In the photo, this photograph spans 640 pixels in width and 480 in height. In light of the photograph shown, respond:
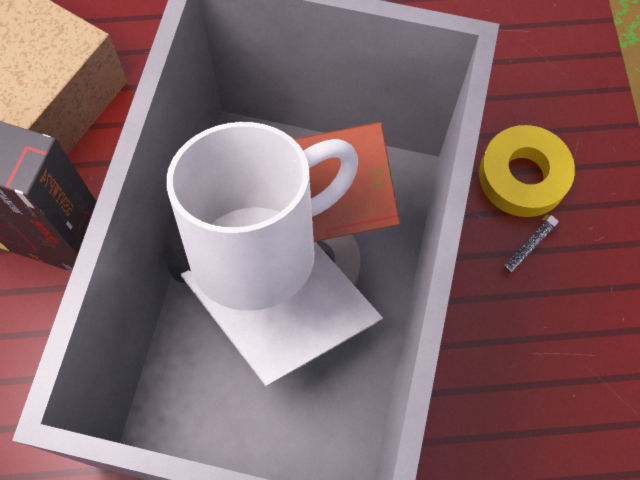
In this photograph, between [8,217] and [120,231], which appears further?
[8,217]

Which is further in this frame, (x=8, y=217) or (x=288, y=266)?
(x=8, y=217)

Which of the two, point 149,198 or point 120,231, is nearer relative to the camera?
point 120,231

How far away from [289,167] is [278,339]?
134 millimetres

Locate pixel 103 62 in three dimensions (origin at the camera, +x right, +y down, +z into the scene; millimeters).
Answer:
(-166, -136, 623)

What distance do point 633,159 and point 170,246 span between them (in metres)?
0.37

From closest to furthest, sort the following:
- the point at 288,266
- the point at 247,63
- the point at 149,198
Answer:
the point at 288,266 → the point at 149,198 → the point at 247,63

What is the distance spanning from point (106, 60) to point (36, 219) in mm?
176

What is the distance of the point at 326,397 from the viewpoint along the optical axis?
581mm

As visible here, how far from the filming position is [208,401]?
0.58 m

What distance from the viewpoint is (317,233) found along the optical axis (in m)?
0.51

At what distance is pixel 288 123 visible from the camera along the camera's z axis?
0.65 meters

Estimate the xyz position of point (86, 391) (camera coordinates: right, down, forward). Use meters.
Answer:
(-0.135, 0.088, 0.471)

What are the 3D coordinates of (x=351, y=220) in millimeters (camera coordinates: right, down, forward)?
(20, -12, 507)

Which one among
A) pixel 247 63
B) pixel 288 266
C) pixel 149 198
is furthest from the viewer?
pixel 247 63

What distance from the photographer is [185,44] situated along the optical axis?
0.52 metres

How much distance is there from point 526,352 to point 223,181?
268mm

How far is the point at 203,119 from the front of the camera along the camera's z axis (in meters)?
0.60

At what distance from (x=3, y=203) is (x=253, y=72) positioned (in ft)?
0.66

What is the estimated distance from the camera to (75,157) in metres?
0.65

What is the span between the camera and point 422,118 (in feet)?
1.96

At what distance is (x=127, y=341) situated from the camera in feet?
1.75

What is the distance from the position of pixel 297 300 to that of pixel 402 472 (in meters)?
0.18
